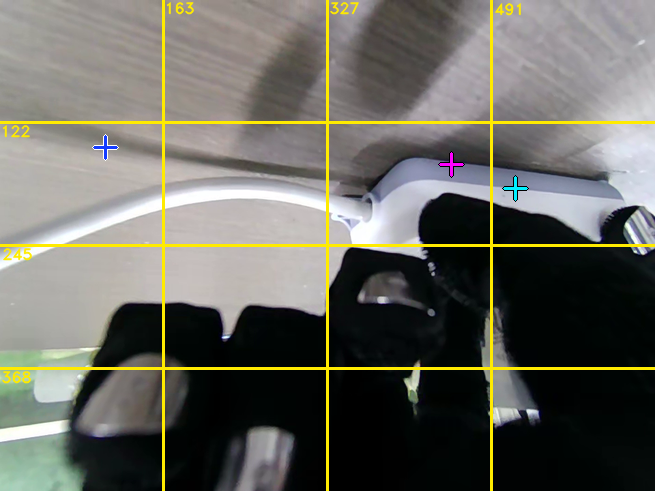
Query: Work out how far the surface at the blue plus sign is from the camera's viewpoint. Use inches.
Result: Its depth is about 3.8 in.
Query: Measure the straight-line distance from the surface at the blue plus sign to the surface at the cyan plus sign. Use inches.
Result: About 5.1 in.
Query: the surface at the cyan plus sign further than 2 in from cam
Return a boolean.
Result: true
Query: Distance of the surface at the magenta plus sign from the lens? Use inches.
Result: The depth is 4.9 in.
